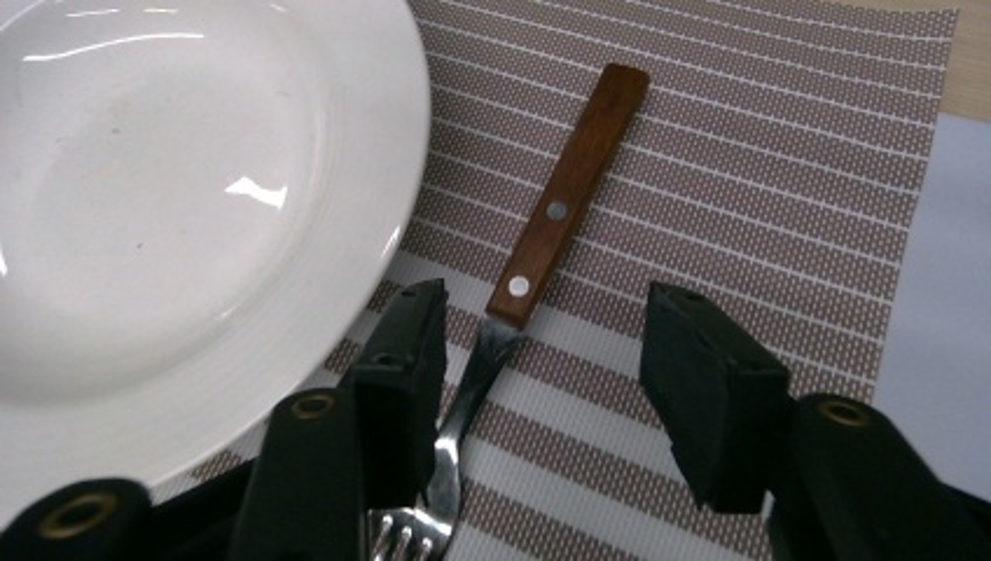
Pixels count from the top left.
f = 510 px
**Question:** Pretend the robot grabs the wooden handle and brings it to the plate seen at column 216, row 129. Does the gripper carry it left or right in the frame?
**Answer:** left

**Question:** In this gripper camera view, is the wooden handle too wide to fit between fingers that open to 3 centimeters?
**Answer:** no

